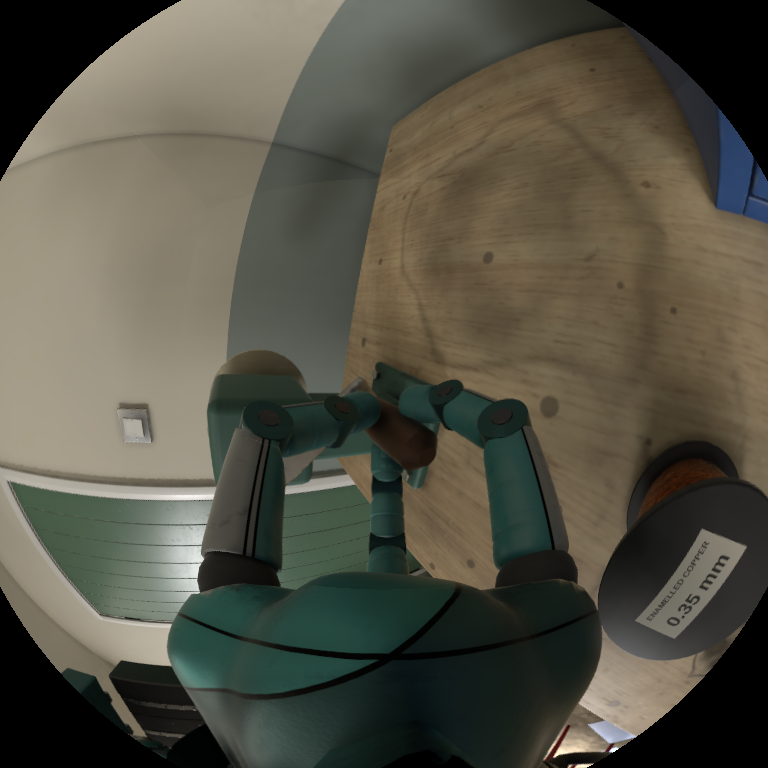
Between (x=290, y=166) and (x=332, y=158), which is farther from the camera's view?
(x=332, y=158)

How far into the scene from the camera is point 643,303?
0.309ft

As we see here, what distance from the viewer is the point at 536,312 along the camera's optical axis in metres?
0.161

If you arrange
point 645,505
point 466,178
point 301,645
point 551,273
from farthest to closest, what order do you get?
point 466,178, point 551,273, point 645,505, point 301,645

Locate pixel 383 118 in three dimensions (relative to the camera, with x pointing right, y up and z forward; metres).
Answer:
(-0.001, 0.487, 0.303)

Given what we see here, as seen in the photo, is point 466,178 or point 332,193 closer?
point 466,178

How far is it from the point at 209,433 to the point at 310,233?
1.698ft

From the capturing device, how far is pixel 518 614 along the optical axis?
0.025 meters

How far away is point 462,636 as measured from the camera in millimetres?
17

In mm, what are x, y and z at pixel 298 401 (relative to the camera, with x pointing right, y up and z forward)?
(-63, -13, 187)

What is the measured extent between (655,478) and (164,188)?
79.8cm

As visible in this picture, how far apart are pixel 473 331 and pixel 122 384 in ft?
2.218

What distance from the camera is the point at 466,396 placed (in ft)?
0.328

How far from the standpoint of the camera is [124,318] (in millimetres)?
343

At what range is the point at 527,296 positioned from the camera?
16.7 centimetres

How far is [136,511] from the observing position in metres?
0.432

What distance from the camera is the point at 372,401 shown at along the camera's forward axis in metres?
0.125

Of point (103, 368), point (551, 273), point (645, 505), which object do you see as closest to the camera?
point (645, 505)

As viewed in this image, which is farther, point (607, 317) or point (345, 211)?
point (345, 211)

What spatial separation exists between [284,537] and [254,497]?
871 millimetres

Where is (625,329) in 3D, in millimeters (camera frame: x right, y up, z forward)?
(144, 33, 107)

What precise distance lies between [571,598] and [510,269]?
0.209m

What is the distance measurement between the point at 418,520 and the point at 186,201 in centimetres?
70.3
